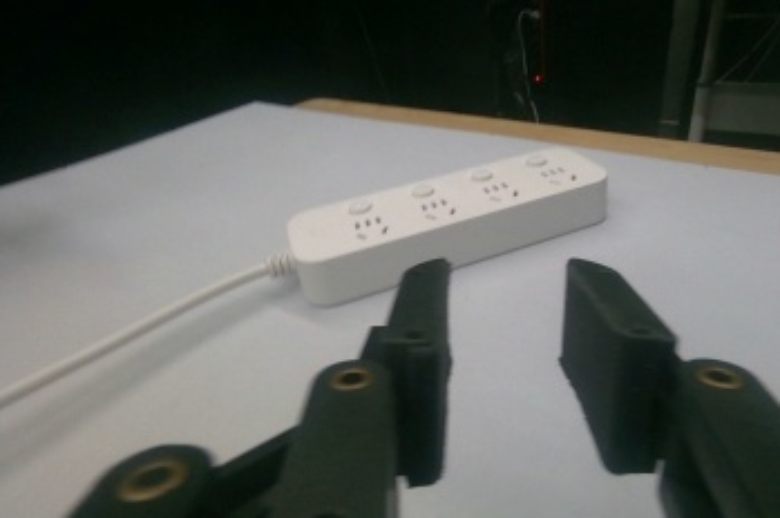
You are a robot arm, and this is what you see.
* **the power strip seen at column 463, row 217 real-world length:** 7.6 inches
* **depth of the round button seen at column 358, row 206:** 12.1 inches
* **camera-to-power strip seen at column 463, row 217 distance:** 11.3 inches
